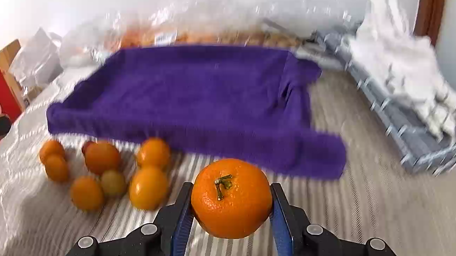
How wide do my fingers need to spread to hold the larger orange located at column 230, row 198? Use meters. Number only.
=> 0.039
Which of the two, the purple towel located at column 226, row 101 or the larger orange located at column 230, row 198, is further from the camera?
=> purple towel
